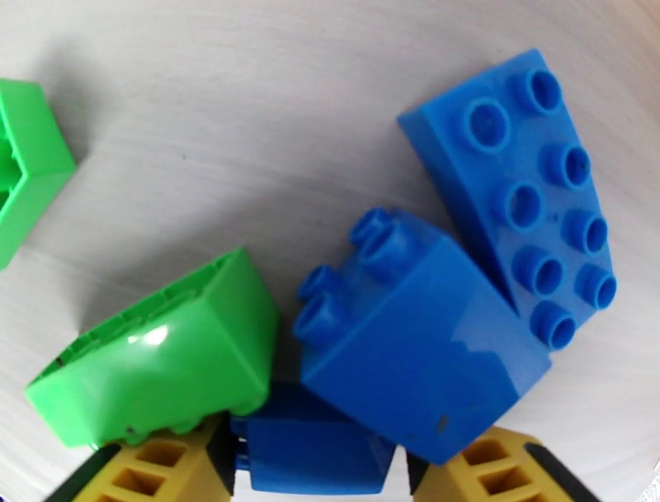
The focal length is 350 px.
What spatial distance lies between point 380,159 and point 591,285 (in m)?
0.057

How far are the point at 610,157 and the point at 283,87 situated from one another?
95 mm

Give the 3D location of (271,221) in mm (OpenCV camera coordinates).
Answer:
(-12, -7, 75)

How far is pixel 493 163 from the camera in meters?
0.054

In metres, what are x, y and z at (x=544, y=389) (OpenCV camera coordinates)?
(0.074, 0.046, 0.093)

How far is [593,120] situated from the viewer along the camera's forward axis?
7.0 centimetres

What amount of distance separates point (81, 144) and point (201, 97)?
1.40 inches

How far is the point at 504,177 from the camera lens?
55 mm

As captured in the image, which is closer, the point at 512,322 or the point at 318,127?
the point at 512,322

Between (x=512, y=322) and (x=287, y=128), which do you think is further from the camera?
(x=287, y=128)

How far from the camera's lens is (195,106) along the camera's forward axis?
67 millimetres

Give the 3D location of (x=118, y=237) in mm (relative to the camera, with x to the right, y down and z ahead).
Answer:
(-52, -4, 74)

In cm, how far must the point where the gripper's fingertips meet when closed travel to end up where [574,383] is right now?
8.8

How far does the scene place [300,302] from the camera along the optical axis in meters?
0.081

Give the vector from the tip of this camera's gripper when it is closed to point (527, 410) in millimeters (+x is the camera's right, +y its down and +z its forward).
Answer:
(67, 5, 5)

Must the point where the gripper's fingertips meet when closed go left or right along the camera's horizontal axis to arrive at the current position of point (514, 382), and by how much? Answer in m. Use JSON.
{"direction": "right", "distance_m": 0.031}

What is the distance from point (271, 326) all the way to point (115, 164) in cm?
5.3

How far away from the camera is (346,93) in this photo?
0.068m

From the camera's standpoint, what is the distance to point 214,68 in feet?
0.214

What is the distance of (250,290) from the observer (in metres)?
0.066

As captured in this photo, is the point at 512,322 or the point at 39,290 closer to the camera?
the point at 512,322

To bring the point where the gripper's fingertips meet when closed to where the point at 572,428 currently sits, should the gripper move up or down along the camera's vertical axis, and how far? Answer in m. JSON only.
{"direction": "down", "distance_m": 0.024}

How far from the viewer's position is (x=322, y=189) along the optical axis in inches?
2.90

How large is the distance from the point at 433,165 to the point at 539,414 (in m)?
0.099
